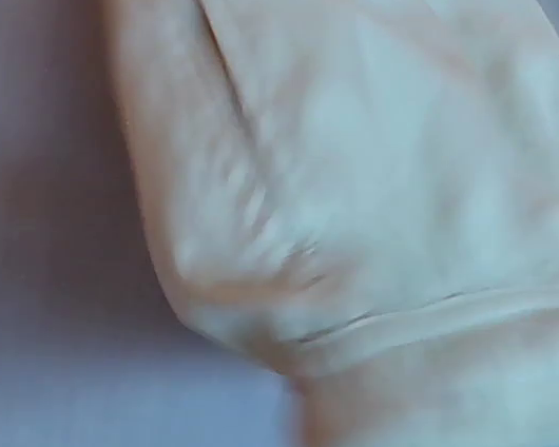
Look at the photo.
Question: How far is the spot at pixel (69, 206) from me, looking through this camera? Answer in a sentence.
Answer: Seen from the camera, the spot at pixel (69, 206) lies at a depth of 0.310 meters.

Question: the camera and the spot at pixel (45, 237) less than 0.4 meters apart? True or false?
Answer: True.

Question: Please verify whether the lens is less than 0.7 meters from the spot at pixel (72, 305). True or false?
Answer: True.

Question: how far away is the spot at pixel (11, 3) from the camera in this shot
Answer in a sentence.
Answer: The distance from the camera to the spot at pixel (11, 3) is 0.338 meters.

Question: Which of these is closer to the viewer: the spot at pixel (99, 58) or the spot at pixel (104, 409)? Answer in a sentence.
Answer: Depth-wise, of the spot at pixel (99, 58) and the spot at pixel (104, 409), the nearer is the spot at pixel (104, 409).

